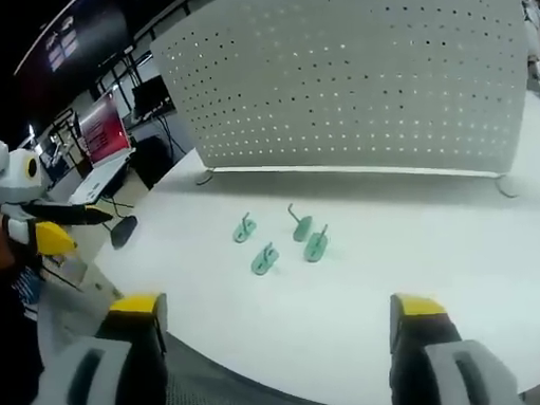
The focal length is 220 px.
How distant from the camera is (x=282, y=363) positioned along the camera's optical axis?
7.93 inches

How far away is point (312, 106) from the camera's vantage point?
0.35 metres

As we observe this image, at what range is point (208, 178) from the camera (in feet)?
1.85

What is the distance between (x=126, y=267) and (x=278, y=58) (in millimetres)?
504

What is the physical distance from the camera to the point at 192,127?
49.7 cm

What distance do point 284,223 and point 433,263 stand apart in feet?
0.78

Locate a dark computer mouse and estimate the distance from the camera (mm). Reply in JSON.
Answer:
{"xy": [122, 232], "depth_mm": 473}

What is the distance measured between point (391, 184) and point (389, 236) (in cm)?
11.3

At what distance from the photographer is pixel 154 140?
2395mm

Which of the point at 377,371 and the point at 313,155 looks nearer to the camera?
the point at 377,371

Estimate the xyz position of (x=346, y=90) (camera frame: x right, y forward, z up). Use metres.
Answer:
(0.119, 0.303, 0.174)

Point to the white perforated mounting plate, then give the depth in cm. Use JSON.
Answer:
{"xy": [357, 70], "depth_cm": 27.2}

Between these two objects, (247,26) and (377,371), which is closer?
(377,371)

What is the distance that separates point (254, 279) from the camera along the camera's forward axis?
0.986ft

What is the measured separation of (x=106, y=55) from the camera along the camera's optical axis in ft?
1.42

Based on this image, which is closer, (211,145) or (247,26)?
(247,26)

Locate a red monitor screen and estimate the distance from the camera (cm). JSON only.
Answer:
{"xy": [101, 133], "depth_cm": 66.1}

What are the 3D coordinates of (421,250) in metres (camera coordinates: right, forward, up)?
(0.200, 0.244, -0.066)

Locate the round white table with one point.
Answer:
[473,271]

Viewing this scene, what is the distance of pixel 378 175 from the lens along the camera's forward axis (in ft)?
1.23

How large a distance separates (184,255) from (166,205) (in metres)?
0.21
